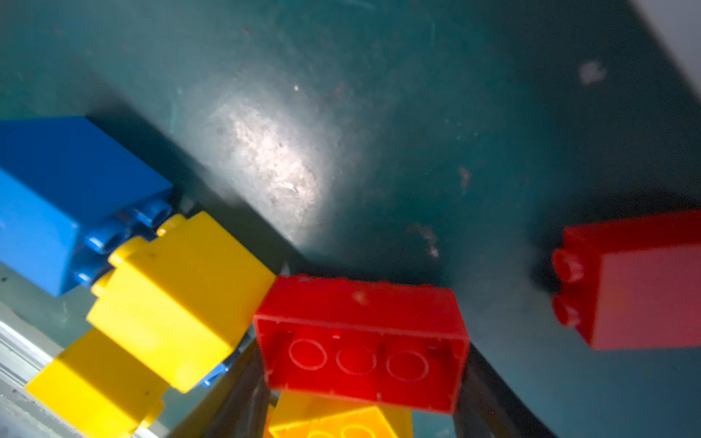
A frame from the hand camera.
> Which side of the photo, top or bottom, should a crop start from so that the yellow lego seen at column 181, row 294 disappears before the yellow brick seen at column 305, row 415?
Top
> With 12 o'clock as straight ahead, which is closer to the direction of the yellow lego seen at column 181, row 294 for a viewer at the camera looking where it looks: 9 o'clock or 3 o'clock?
9 o'clock
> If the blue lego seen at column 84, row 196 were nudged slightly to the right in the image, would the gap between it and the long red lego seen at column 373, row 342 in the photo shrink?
Yes
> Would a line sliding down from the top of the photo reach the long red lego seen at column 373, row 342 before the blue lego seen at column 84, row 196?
No
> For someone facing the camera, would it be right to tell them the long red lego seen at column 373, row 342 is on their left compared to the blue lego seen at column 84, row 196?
Yes
